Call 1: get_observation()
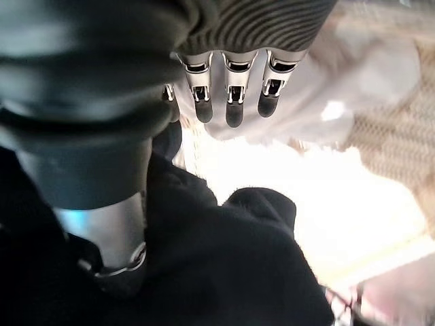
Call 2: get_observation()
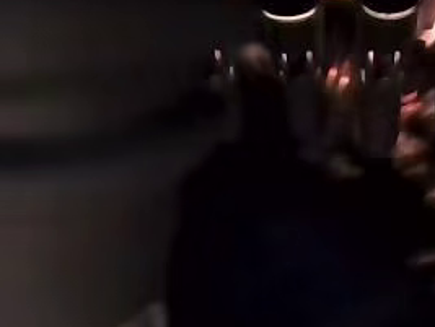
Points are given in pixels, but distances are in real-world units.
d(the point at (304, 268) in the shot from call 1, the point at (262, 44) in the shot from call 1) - 9.2 centimeters
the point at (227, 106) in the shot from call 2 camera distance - 6.9 centimeters
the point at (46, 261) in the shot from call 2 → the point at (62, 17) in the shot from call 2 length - 2.7 centimeters
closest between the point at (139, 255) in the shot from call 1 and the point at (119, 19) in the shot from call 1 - The point at (119, 19) in the shot from call 1
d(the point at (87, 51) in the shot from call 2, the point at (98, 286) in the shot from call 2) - 2.9 centimeters
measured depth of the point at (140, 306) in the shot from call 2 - 7.3 centimeters
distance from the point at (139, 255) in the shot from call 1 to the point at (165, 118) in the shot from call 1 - 4.9 centimeters
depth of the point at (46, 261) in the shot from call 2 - 6.4 centimeters
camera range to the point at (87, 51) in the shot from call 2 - 5.7 centimeters
